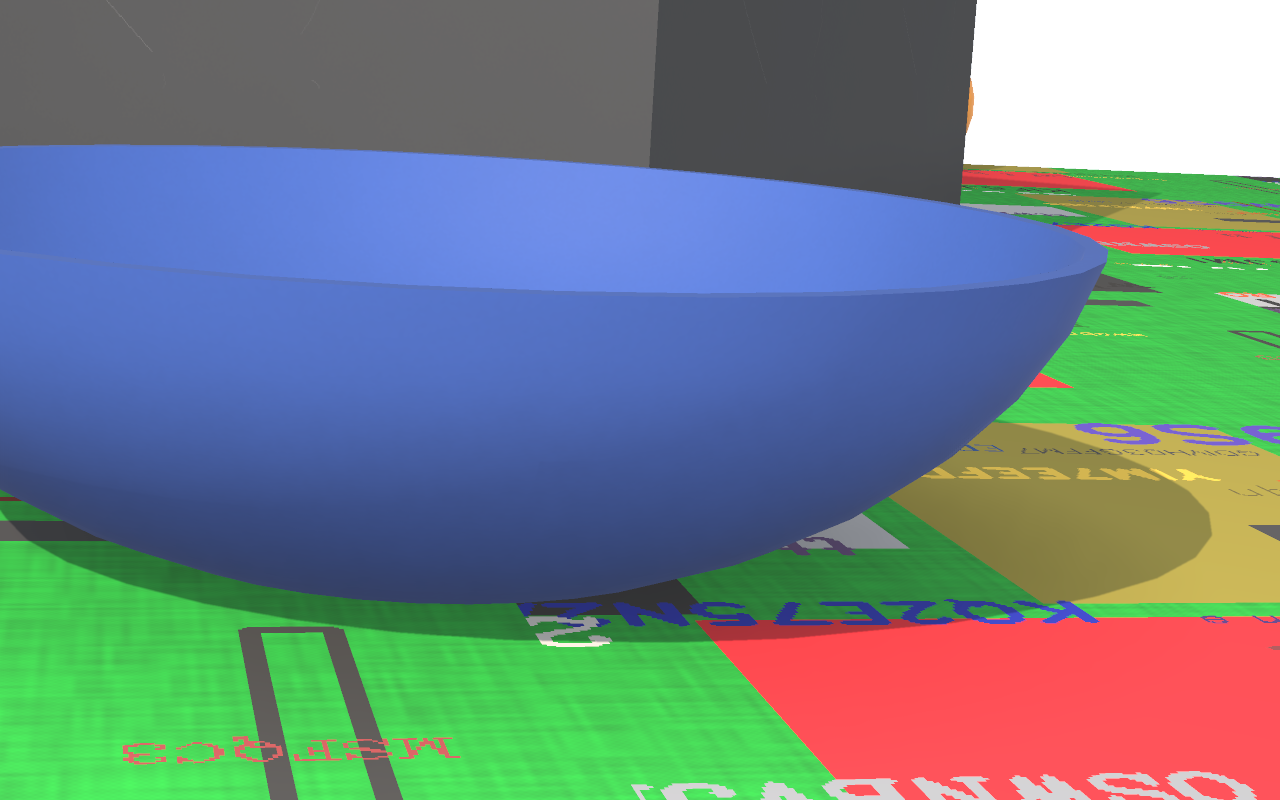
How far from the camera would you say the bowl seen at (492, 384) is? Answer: about 23.0 cm
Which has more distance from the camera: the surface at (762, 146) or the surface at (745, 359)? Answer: the surface at (762, 146)
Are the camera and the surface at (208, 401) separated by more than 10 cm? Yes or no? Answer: yes
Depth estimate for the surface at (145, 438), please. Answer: about 23.9 cm
